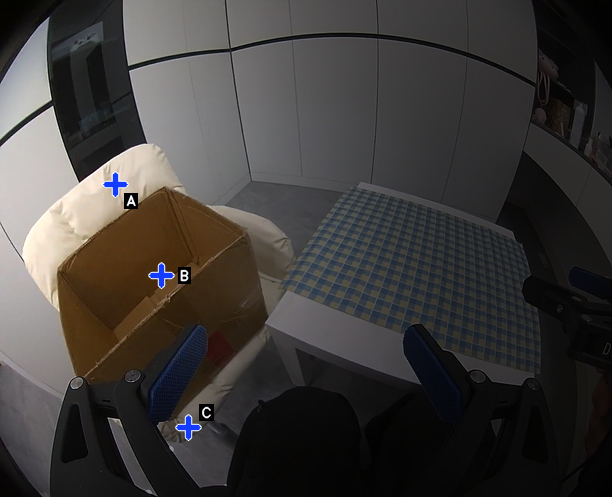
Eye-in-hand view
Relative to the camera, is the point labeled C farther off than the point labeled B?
no

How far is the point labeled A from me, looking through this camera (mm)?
462 mm

